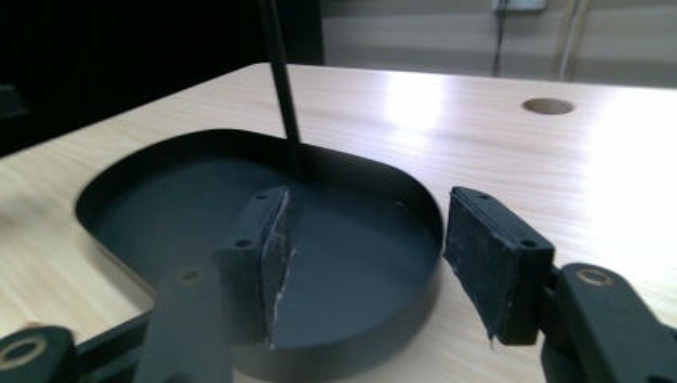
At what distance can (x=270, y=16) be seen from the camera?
0.753 feet

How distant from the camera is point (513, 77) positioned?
1310 millimetres

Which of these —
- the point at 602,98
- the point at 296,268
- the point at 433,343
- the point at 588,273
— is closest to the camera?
the point at 588,273

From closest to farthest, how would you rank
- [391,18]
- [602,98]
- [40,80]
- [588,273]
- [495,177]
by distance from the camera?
[588,273] → [495,177] → [602,98] → [40,80] → [391,18]

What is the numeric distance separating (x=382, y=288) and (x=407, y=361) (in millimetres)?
42

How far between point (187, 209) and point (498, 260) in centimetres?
26.0

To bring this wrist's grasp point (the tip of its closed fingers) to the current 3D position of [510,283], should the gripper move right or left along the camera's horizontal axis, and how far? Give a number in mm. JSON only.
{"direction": "right", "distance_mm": 27}

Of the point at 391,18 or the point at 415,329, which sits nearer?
the point at 415,329

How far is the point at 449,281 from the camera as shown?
196 mm

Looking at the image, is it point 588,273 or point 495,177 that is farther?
point 495,177

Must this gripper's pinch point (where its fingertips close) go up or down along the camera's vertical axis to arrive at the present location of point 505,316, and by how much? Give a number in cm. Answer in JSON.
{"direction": "down", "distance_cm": 1.9}

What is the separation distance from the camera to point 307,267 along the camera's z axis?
21.4 centimetres

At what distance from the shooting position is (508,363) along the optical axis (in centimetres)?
15.6

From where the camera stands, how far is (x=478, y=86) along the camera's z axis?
1.451 ft

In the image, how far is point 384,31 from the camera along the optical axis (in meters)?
1.526

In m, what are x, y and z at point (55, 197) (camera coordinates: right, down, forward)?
(-0.269, 0.005, 0.328)

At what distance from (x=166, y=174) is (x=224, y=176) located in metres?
0.063

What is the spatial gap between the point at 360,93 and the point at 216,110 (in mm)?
202

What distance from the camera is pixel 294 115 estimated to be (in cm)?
26.5

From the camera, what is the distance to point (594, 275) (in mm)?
65

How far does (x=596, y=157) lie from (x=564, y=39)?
1.148 meters

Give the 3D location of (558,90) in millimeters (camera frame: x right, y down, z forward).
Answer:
(259, -120, 403)

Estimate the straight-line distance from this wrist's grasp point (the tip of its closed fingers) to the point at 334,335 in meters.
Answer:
0.089

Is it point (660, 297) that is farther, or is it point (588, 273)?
point (660, 297)

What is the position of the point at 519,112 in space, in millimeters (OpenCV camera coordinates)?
(194, -85, 365)

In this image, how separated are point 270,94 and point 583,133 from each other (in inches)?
15.50

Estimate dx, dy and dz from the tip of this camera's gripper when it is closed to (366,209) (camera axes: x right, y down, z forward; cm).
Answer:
(1.2, 0.5, 14.0)
